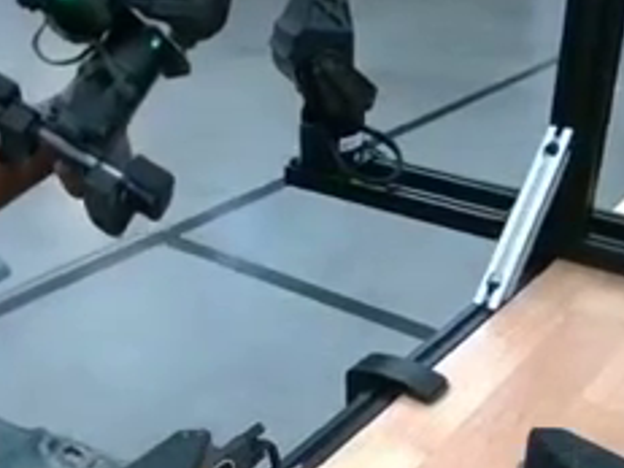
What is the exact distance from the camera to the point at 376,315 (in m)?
2.265

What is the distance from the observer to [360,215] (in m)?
2.854

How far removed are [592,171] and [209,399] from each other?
1.368 meters

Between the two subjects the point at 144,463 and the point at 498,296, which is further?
the point at 498,296

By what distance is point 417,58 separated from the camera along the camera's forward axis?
166.04 inches

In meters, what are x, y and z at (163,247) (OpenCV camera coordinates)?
(-0.451, 0.044, 2.638)

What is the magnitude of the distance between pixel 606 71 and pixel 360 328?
1596 millimetres

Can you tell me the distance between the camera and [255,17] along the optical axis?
5.311 meters

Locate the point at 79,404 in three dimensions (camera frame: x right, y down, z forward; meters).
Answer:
(-0.514, 0.376, 1.888)

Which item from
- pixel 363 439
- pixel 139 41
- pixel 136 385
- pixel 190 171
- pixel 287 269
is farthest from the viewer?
pixel 190 171

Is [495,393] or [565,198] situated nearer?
[495,393]

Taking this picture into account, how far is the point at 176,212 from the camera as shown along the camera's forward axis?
287.4 cm

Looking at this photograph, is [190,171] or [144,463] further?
[190,171]

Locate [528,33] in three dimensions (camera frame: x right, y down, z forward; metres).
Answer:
(1.102, -1.014, 4.633)

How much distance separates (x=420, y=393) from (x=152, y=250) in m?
2.149

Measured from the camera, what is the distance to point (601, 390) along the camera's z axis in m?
0.553

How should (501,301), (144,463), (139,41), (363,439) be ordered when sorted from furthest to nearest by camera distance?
1. (139,41)
2. (501,301)
3. (363,439)
4. (144,463)

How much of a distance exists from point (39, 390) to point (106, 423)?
0.715 ft

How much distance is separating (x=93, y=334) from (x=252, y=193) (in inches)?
39.37

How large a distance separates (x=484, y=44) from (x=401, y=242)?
212.6 centimetres

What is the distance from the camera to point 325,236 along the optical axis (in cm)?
270.2

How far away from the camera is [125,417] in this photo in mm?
1848

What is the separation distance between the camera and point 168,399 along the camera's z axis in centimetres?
191.5
